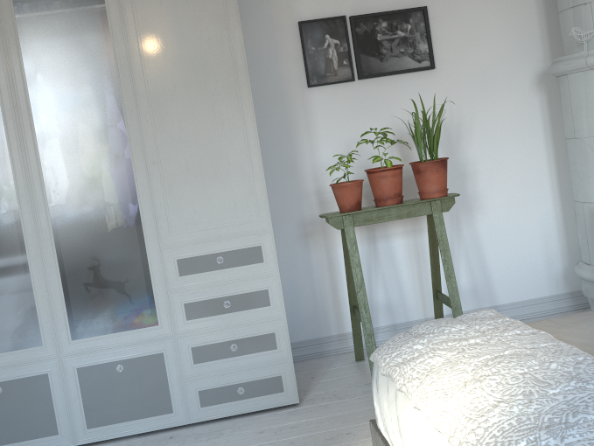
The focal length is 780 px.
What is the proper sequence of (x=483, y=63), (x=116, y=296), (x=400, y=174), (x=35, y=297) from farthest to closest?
(x=116, y=296)
(x=483, y=63)
(x=400, y=174)
(x=35, y=297)

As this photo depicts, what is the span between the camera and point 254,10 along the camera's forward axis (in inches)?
156

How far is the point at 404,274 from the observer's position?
416 cm

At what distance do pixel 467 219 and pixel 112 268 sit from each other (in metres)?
2.76

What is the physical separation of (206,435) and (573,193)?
2140mm

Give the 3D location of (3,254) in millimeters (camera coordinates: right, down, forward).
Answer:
(-2182, 230, 5828)

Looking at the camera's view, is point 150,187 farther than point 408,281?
No

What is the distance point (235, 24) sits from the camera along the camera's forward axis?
322cm

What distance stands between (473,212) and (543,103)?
0.71 meters

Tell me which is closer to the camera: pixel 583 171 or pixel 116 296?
pixel 583 171

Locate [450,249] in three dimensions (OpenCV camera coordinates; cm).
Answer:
(83, 14, 418)

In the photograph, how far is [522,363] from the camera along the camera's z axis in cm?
160

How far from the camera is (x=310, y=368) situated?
391cm

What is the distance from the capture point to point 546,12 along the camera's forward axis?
4.12m

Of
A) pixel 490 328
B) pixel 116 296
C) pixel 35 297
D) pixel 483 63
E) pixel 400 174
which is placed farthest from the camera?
pixel 116 296

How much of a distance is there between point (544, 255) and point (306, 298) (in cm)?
133

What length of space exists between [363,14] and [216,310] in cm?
174

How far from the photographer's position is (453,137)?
4.12 meters

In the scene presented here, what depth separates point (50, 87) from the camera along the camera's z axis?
5.75 m

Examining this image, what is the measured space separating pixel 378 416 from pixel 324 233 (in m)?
2.10

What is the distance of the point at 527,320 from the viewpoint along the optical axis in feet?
13.7

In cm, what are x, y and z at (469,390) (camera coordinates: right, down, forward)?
(34, 33, 155)

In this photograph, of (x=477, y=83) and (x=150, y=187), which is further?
(x=477, y=83)
